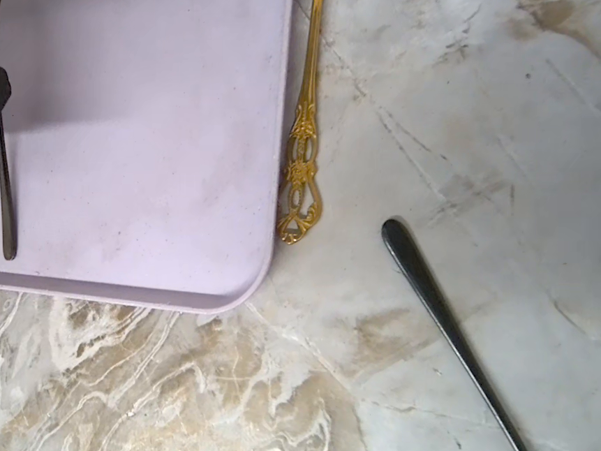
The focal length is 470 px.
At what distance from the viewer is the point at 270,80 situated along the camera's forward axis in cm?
25.6

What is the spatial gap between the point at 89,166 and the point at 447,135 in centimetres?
19.4

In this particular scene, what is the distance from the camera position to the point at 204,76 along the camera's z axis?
0.862 ft

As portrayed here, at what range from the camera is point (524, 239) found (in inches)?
8.98

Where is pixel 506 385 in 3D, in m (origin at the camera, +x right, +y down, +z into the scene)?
(0.085, 0.065, 0.222)

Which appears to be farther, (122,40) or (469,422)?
(122,40)

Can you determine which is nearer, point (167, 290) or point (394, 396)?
point (394, 396)

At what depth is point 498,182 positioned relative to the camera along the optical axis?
23.3cm

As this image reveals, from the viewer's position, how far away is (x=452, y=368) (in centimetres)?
22.6

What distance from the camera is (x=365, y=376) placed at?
0.760 ft

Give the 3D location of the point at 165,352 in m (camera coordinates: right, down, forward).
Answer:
(-0.076, 0.067, 0.251)

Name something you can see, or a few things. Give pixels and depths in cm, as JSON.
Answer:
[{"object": "marble counter", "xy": [182, 406], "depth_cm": 24.6}]

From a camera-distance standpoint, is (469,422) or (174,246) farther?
(174,246)

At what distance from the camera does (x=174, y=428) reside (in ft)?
0.805

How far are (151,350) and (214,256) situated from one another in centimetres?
6.3

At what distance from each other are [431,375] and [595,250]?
3.10 inches

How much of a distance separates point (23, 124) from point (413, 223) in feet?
0.800

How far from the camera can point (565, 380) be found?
21.9cm
